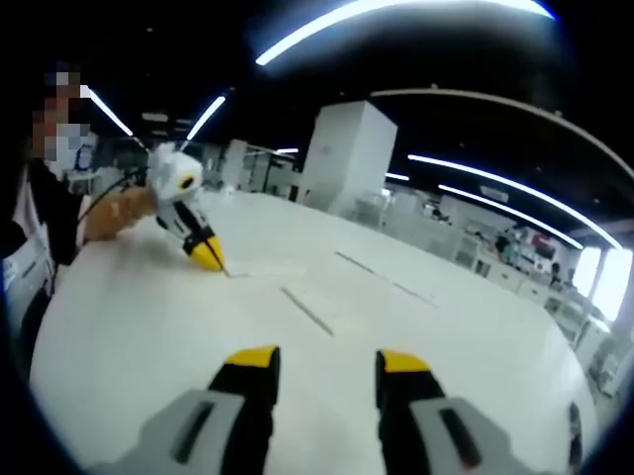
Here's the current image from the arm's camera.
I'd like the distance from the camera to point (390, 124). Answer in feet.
Looks like 10.1 ft.
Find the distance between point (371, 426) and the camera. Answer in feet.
Its depth is about 0.4 ft.
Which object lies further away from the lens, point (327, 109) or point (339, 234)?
Point (327, 109), it's more distant.
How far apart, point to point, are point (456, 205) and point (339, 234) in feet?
Just about 15.3 ft.
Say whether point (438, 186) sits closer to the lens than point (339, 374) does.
nope
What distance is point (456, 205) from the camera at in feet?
Somewhere near 13.4 ft.
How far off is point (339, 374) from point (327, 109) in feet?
The distance is about 13.1 ft.
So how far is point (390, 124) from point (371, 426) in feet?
The distance is about 13.0 ft.
